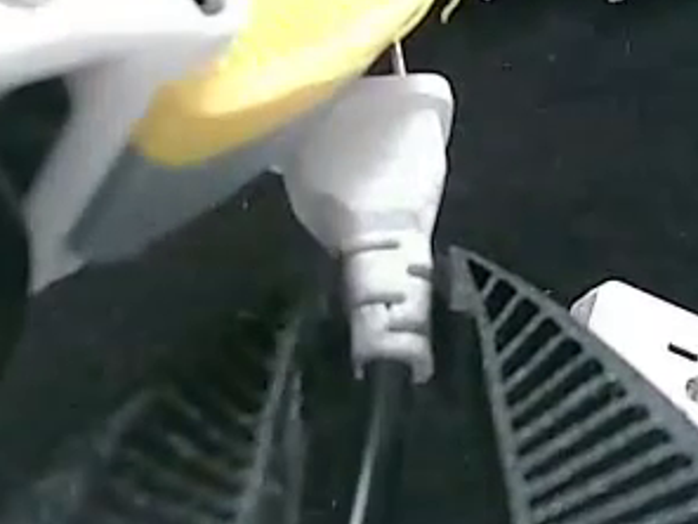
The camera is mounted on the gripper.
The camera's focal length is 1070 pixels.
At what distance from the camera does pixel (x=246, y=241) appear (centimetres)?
I'd estimate 22.3 centimetres.
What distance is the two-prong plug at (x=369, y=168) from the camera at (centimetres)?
The camera is 12.9 centimetres from the two-prong plug at (x=369, y=168).
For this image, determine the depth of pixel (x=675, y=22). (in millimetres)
Estimated at 244 millimetres.
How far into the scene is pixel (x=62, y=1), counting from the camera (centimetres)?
About 7.9 centimetres.
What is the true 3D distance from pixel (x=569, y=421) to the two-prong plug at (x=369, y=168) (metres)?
Around 0.045 metres.
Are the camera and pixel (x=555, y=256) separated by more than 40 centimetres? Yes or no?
No.
